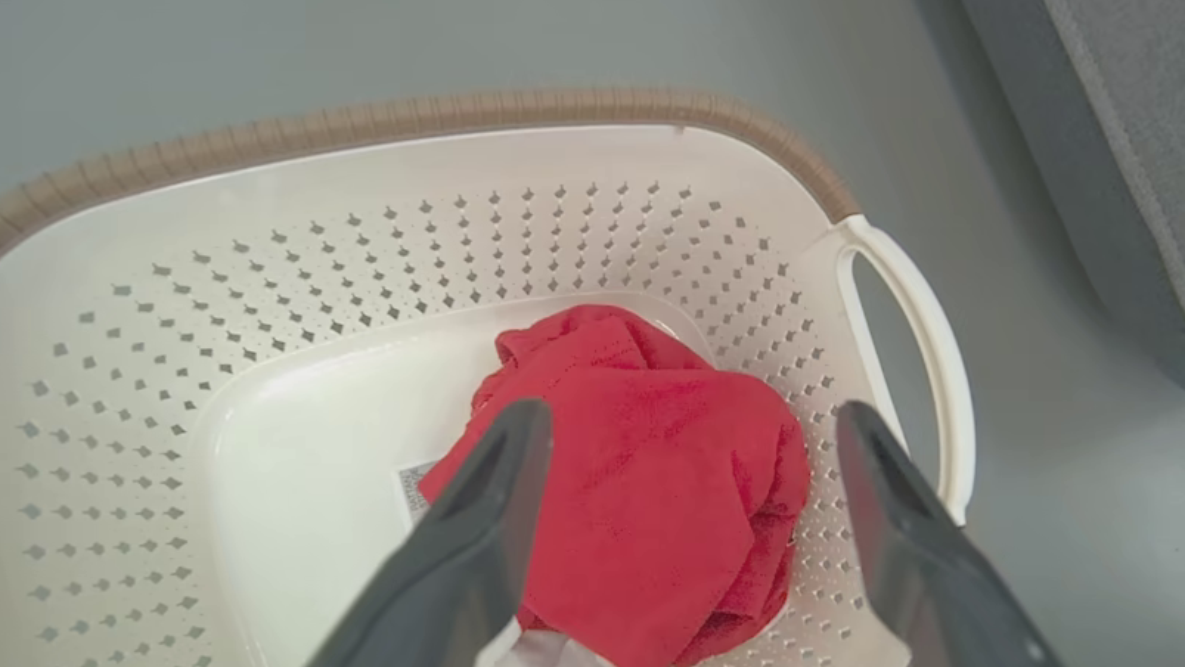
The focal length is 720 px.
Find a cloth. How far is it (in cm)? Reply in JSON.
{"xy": [654, 468], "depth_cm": 28.7}
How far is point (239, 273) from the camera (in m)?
0.28
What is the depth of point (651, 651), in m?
0.28
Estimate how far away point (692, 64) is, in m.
0.46
